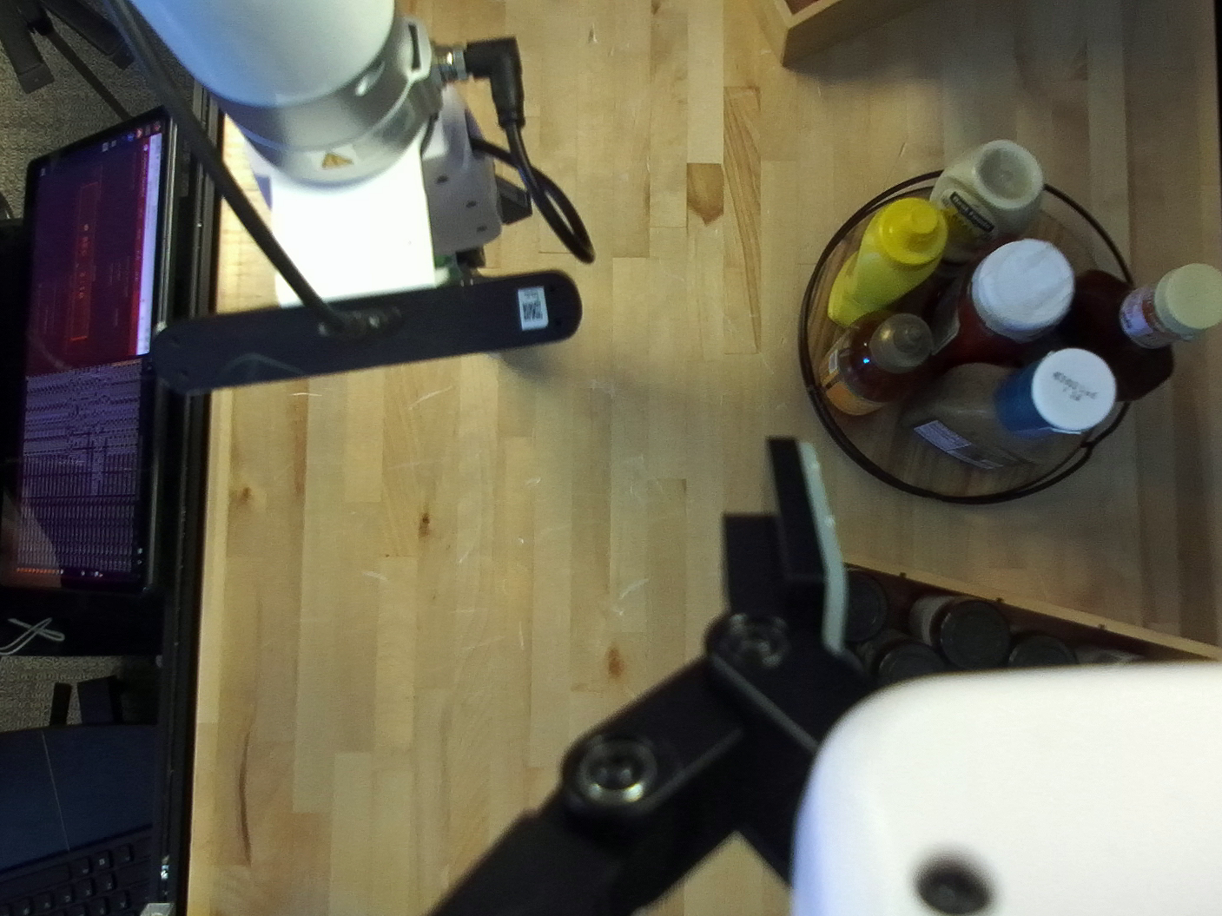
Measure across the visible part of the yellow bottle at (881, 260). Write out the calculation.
Actual size ≈ 4.2 cm
Edge pixels: (859, 247), (918, 284)
Size in the image = √((918 - 859)² + (284 - 247)²) = 70 px
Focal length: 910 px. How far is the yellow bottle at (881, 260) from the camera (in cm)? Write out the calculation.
Depth = focal length · actual size / size in the image = 910 · 4.2 / 70 = 54.6 cm
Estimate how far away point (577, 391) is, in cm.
68.4
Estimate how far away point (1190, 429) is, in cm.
68.6
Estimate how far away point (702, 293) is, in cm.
69.1
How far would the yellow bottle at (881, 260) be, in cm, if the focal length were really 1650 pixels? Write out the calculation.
Depth = focal length · actual size / size in the image = 1650 · 4.2 / 70 = 99.0 cm
